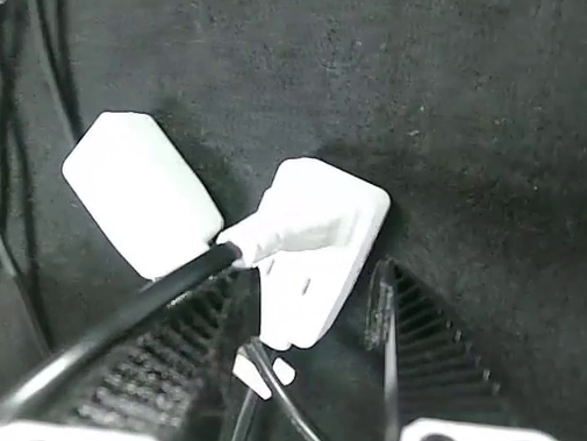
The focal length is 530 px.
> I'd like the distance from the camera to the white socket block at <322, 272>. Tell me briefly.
160 mm from the camera.
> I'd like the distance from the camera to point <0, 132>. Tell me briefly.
219 mm from the camera.
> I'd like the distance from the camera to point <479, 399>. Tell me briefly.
89 mm from the camera.
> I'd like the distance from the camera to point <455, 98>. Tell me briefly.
149 mm from the camera.
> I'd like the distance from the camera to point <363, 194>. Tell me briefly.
153 mm from the camera.
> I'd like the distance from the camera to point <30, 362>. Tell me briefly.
239 mm from the camera.
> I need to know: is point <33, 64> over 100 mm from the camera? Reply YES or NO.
YES
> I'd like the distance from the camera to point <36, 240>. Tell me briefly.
Close to 222 mm.
